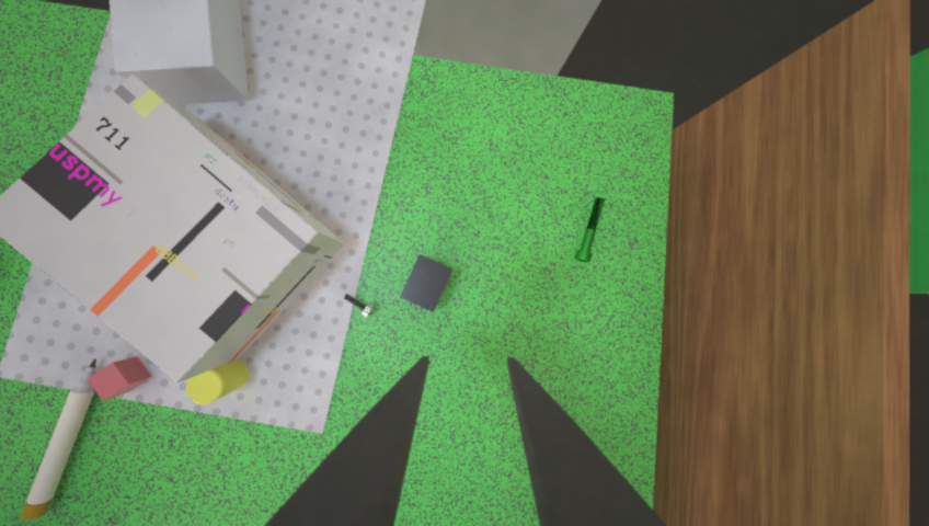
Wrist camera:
If the gripper moves 4 cm in the direction it points, is it still short of the cylinder, or not? Reply YES or NO.
=> YES
From the wrist cam's point of view, where is the box seen at (182, 47) relative to the gripper's aim, horizontally and vertically?
=> That's 23.0 cm left and 19.9 cm up.
Required end-effector translation to the box seen at (164, 231)?
=> Travel 21.6 cm left, 5.6 cm up and 7.9 cm forward.
Need depth of the block seen at (426, 283) from the camera.
=> Estimated at 27.8 cm.
how far till the fingertips are even with the marker
=> Around 8.4 cm forward.
